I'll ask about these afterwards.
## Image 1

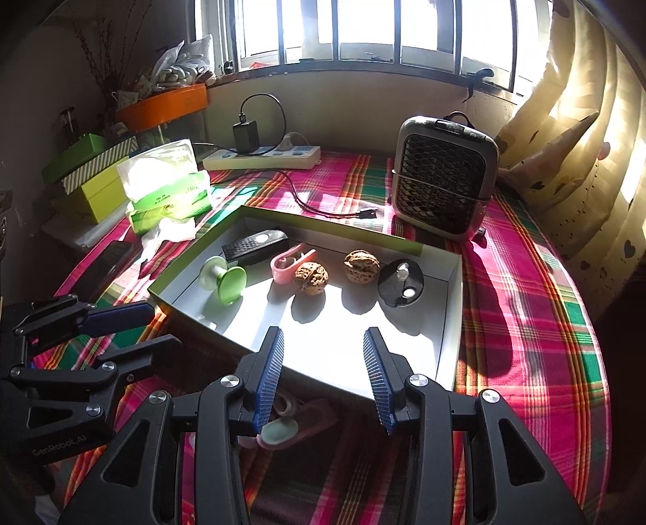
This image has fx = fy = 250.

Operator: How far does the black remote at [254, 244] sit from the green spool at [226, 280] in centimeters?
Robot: Just about 5.4cm.
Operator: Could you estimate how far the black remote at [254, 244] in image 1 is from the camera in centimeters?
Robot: About 23.4cm from the camera.
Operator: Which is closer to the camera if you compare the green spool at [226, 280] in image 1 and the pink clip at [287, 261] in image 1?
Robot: Should be the green spool.
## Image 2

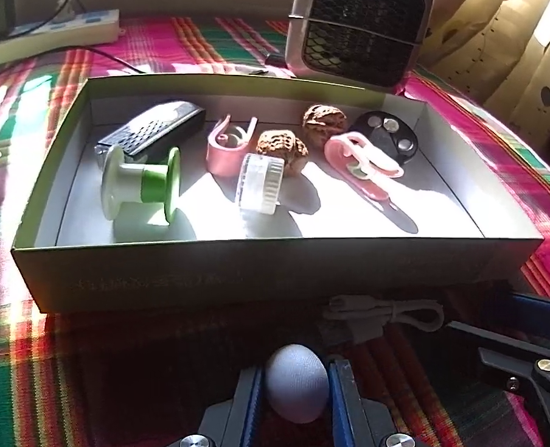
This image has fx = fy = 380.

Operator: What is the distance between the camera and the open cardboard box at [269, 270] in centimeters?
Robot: That's 13.1cm.
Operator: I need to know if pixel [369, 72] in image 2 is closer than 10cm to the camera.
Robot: Nope
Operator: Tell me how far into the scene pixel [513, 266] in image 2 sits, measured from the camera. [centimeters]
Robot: It's about 17.4cm away.
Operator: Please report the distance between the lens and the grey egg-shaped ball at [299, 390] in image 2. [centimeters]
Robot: It's 10.1cm away.
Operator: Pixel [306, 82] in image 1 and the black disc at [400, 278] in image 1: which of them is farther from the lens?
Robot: Pixel [306, 82] in image 1 is deeper.
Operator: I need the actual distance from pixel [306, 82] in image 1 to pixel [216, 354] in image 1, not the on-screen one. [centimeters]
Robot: ~59.0cm
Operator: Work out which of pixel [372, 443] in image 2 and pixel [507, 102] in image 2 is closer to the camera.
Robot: Pixel [372, 443] in image 2 is closest.
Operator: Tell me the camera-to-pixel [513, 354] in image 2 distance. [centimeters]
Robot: That's 10.7cm.
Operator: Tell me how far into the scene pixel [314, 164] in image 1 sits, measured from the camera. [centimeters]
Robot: Pixel [314, 164] in image 1 sits about 44.8cm away.
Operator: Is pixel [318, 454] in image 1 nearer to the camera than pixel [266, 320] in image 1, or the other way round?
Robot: Pixel [318, 454] in image 1 is closer.
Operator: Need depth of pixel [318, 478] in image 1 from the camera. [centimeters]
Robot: 11.2cm.
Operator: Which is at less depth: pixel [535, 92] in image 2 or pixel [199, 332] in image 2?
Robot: It's pixel [199, 332] in image 2.
